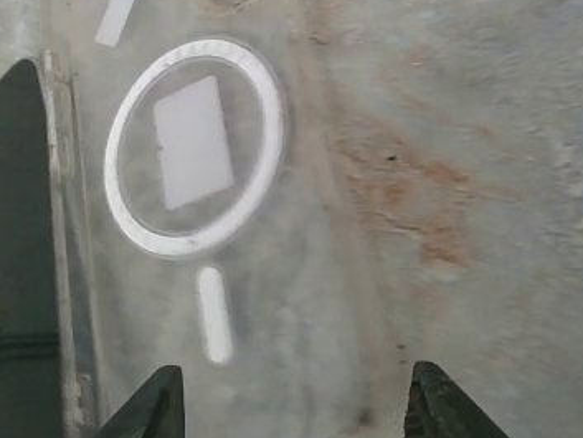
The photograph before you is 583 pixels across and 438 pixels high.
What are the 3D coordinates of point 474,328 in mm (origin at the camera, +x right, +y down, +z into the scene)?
(32, 19, 117)

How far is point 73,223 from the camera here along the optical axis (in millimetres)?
189

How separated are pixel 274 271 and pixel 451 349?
43 millimetres

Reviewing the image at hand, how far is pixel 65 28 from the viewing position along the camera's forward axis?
20.8cm

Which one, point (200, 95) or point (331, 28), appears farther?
point (200, 95)

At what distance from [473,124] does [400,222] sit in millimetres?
23

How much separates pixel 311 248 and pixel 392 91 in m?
0.037

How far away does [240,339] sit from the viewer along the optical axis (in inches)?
5.78

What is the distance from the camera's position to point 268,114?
5.95 inches

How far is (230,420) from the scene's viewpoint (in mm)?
145

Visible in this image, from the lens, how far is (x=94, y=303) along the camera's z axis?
177mm

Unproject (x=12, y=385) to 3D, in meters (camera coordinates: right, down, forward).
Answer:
(-0.077, 0.045, 0.180)

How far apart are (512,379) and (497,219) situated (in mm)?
27

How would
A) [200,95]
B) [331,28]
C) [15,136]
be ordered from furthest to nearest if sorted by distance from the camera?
[15,136] → [200,95] → [331,28]

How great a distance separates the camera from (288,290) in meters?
0.141

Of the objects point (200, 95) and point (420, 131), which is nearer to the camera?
point (420, 131)

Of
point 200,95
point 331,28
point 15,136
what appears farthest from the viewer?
point 15,136

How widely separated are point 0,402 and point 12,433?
0.033 feet

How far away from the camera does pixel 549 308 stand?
110 mm

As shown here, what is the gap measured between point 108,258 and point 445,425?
0.123 m

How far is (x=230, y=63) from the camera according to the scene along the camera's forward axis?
0.529 feet

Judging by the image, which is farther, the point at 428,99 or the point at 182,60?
the point at 182,60

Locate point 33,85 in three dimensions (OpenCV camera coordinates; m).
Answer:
(-0.079, -0.041, 0.193)
